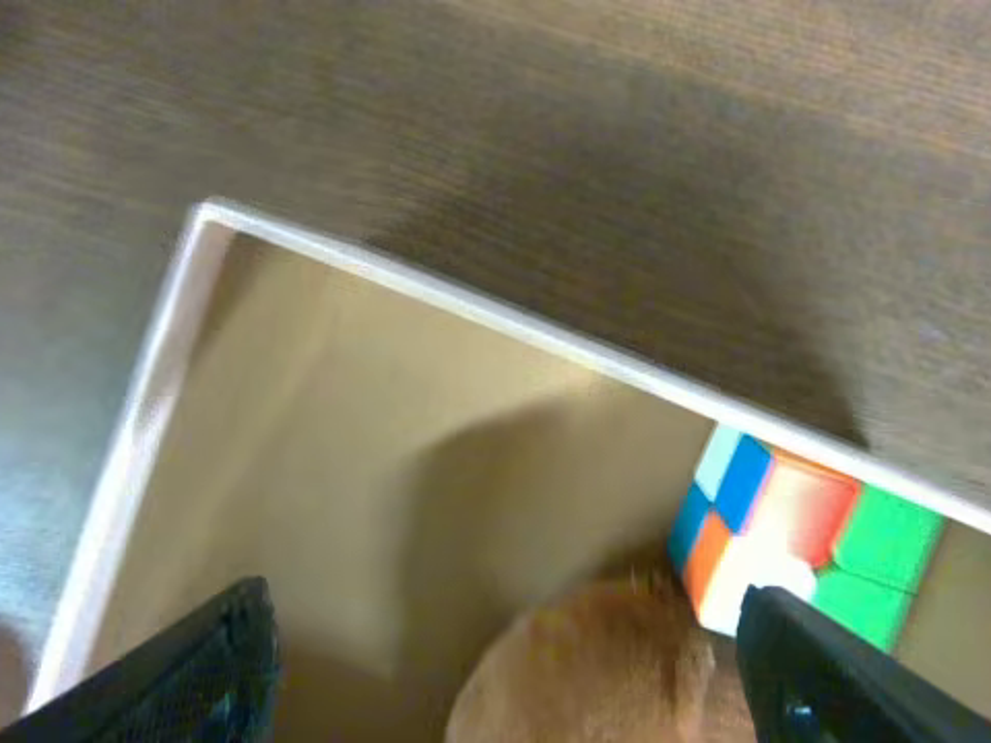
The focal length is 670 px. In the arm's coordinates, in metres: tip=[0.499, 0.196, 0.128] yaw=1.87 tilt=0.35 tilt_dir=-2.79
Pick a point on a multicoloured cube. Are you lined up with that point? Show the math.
Multicoloured cube: at (785, 525)
Where the gripper would land: (525, 440)
Gap right in the picture: about 0.067 m
Gap up in the picture: about -0.011 m
Picture right, in the arm's axes = (cos(yaw), sin(yaw)) = (cos(1.87), sin(1.87)) = (-0.295, 0.956)
Picture up, in the arm's axes = (-sin(yaw), cos(yaw)) = (-0.956, -0.295)
Move = gap right * picture right + gap up * picture up = 0.067 * (-0.295, 0.956) + (-0.011) * (-0.956, -0.295) = (-0.009, 0.067) m
Target = tip + move = (0.499, 0.196) + (-0.009, 0.067) = (0.490, 0.263) m
Length of the move = sqrt((-0.009)^2 + 0.067^2) = 0.068 m
Lined up (within 0.02 m)? 0.068 >= 0.02, so no
